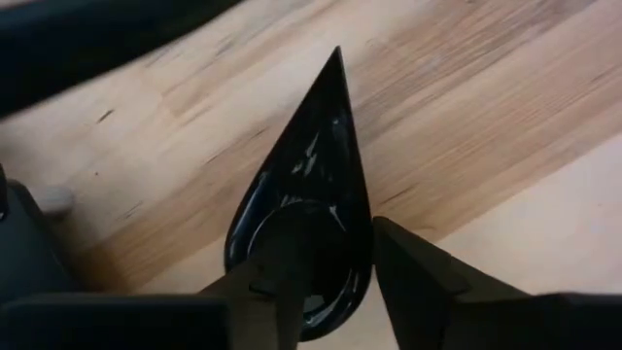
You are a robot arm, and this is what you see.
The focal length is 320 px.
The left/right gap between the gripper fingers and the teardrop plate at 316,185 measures 9 millimetres left.
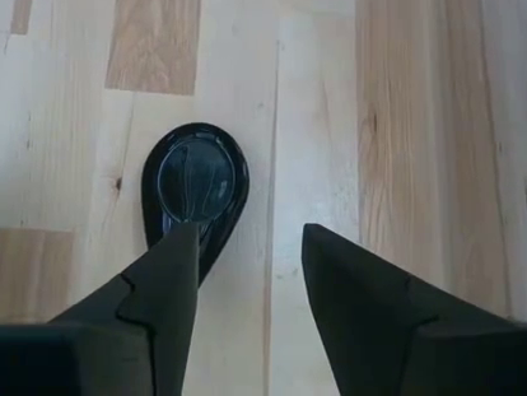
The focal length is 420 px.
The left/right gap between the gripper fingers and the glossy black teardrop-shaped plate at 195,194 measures 20 millimetres left.
